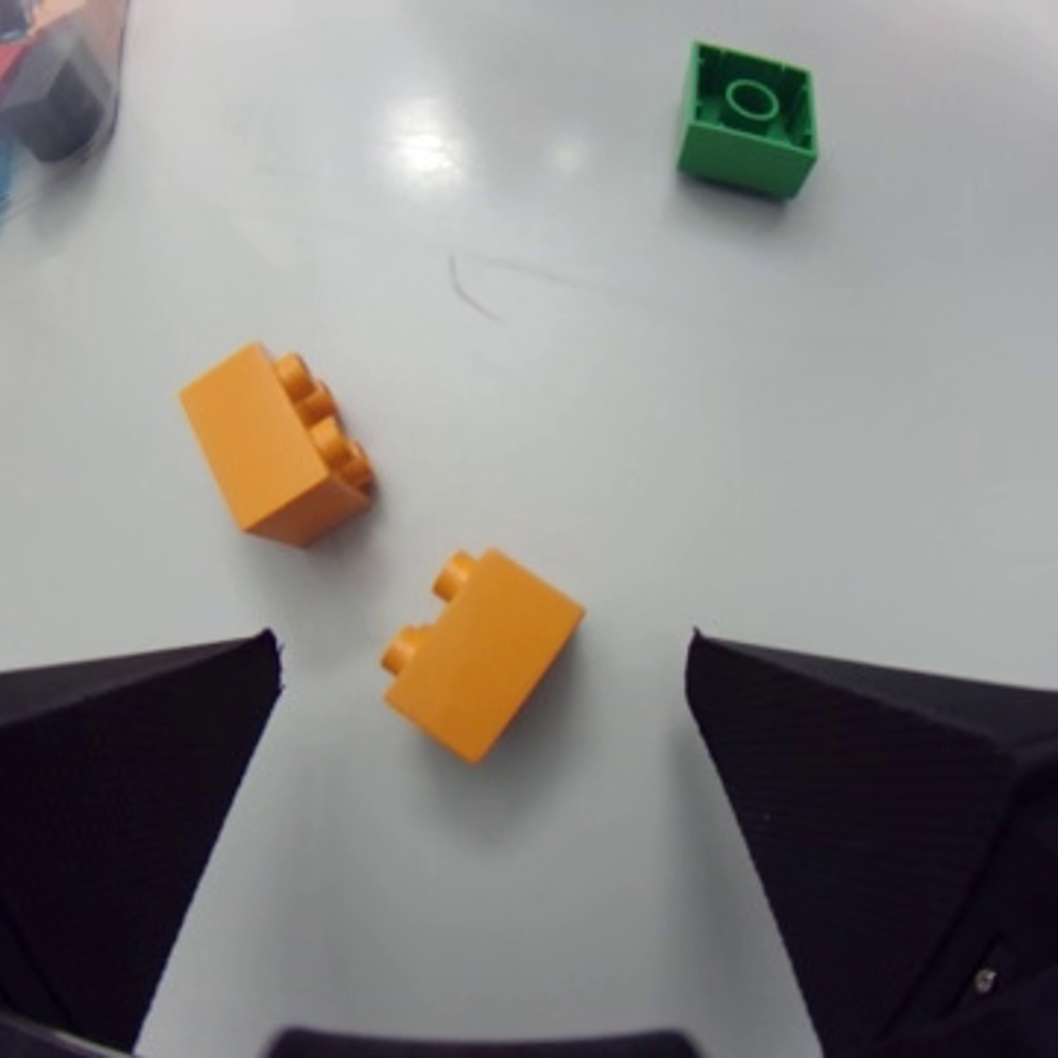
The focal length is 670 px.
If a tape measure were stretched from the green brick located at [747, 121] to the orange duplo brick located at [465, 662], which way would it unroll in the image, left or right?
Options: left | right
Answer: left
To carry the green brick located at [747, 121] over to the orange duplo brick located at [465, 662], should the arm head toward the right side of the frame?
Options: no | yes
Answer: no
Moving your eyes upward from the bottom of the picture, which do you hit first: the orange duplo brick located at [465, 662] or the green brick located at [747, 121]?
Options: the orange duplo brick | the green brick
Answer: the orange duplo brick
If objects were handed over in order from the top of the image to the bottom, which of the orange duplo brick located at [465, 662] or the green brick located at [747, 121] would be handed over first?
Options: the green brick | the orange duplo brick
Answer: the green brick
